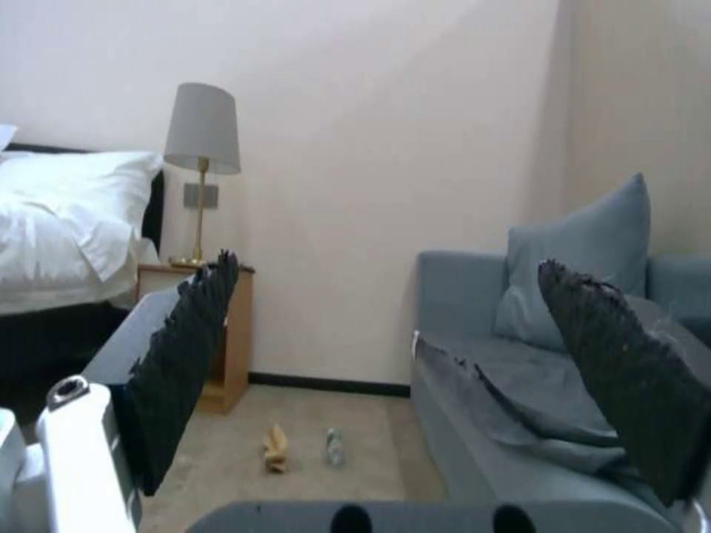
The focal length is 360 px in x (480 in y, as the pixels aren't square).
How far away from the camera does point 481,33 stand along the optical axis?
187.3cm

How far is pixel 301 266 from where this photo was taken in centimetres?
188.0

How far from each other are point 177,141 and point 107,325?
0.619 meters

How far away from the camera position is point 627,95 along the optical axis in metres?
1.441

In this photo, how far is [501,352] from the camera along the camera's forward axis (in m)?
1.150

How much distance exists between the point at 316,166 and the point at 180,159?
25.60 inches

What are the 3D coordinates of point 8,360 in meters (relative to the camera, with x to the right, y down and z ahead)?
(-0.990, 0.196, 1.025)

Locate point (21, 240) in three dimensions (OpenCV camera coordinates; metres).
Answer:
(-0.919, -0.057, 0.988)

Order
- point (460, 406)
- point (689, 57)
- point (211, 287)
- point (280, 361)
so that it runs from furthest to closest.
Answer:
point (280, 361)
point (689, 57)
point (460, 406)
point (211, 287)

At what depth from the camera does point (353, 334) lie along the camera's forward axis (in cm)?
187.8

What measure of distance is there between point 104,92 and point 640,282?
2.448 metres

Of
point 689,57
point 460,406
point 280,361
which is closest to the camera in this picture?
point 460,406

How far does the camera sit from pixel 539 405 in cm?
68.1

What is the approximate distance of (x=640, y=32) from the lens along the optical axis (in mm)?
1393

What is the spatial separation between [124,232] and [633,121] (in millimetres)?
1960

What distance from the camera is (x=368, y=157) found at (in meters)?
1.886

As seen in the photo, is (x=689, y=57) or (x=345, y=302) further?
(x=345, y=302)

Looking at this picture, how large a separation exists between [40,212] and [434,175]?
1.609m

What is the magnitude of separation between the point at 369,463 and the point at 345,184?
1.065 m

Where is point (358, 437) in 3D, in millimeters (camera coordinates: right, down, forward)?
(8, 493, 1395)

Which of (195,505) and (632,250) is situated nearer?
(195,505)

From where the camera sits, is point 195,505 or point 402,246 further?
point 402,246

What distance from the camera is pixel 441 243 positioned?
1.883 meters
